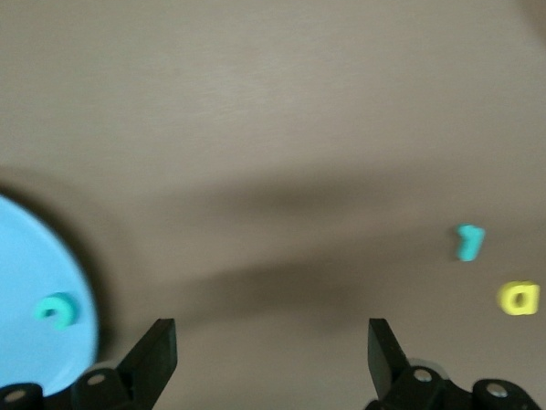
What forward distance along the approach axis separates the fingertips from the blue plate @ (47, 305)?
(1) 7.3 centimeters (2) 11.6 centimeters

(1) 7.3 centimeters

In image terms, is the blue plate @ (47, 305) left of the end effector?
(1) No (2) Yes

(2) Yes

